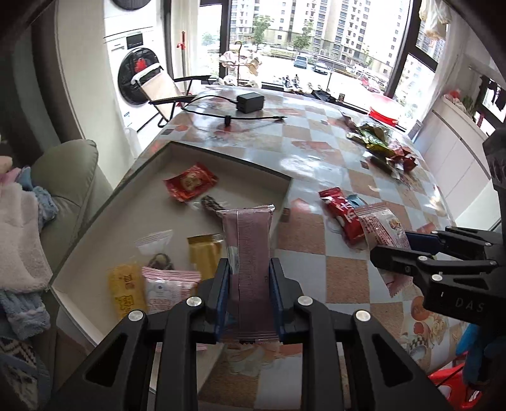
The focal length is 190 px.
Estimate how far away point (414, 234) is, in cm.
12.9
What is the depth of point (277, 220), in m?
0.24
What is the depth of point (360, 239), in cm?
24.3
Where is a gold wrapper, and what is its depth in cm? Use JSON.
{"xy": [204, 247], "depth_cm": 20.0}
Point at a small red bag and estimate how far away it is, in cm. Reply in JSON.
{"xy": [340, 207], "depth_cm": 25.3}
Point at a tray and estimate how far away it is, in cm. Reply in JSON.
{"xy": [139, 209], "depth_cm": 24.0}
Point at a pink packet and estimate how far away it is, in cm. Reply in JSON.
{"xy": [246, 227], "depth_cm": 12.0}
